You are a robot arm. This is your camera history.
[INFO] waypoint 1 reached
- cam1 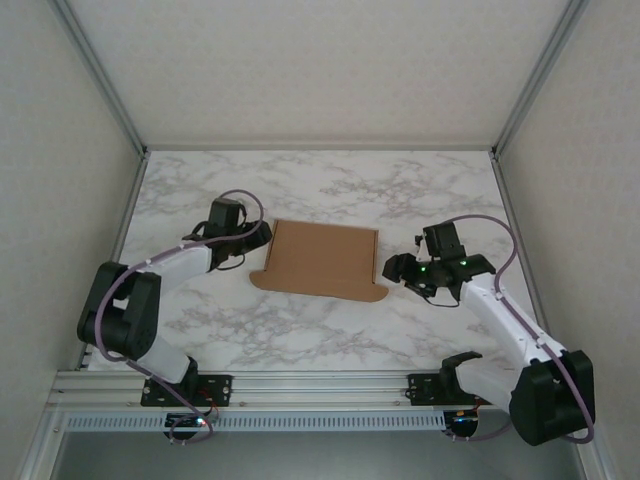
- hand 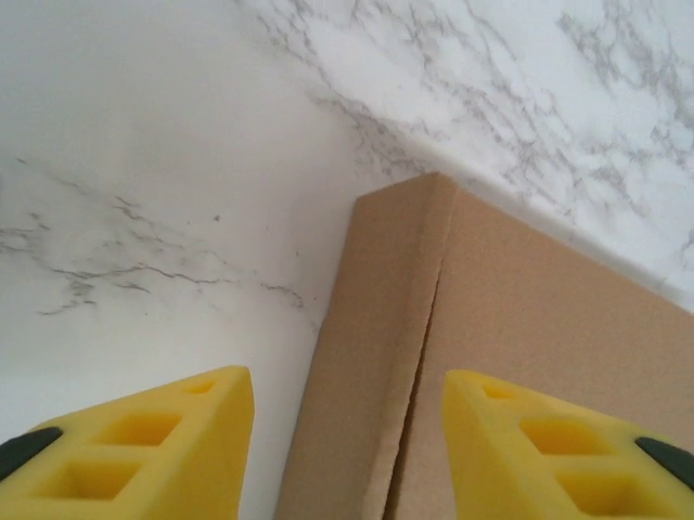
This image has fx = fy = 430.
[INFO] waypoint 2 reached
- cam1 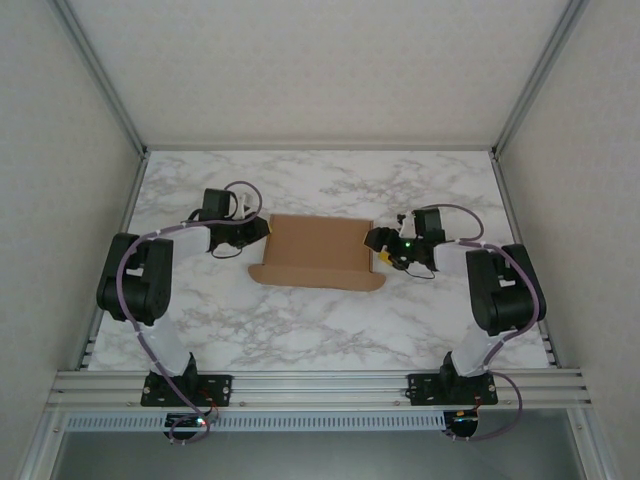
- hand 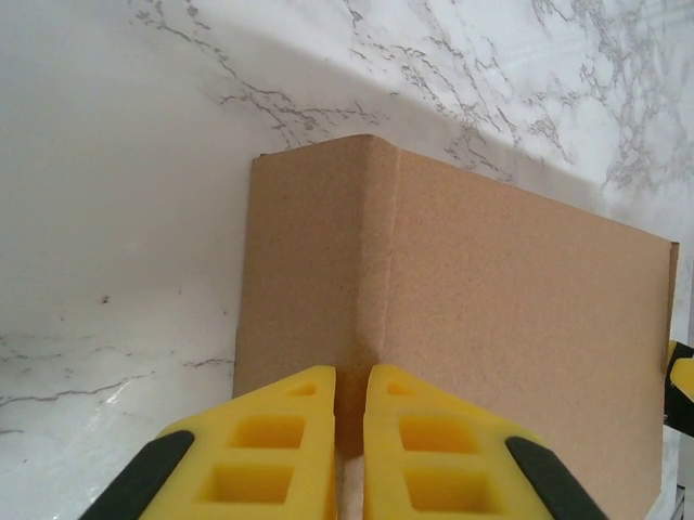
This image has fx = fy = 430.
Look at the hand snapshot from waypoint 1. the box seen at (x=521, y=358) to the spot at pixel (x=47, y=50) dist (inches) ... 7
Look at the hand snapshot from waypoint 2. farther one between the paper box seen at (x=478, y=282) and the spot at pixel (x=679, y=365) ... spot at pixel (x=679, y=365)
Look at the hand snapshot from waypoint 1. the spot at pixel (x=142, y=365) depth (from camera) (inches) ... 5
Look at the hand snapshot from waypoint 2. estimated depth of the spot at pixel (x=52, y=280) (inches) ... 4
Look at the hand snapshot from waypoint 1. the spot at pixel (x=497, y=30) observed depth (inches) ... 9
